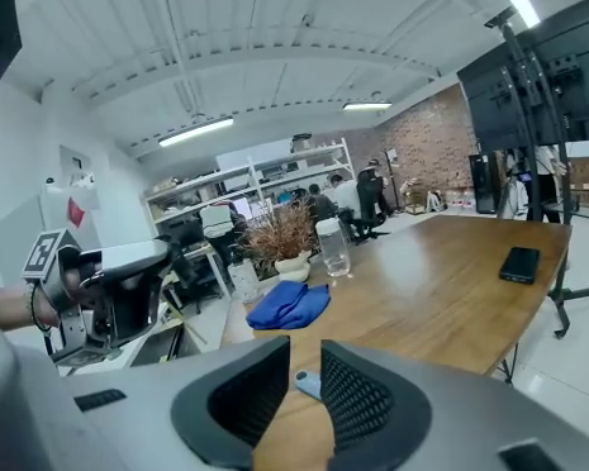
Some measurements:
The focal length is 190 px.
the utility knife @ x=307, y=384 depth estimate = 19.5 cm
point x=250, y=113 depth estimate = 311.6 cm
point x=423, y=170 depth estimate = 337.1 cm
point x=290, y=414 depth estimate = 16.9 cm
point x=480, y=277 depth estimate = 26.7 cm
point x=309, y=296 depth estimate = 38.2 cm
